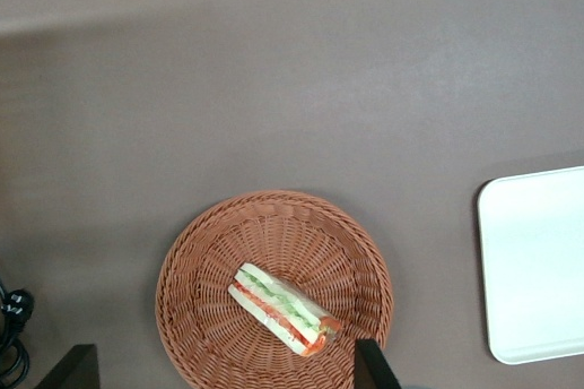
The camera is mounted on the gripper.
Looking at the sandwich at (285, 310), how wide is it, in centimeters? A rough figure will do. 6
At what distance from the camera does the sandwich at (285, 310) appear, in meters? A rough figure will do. 0.50
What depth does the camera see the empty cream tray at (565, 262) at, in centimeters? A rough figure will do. 60
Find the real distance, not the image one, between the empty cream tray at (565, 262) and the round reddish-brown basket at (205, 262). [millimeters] 494
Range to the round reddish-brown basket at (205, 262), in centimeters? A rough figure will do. 58
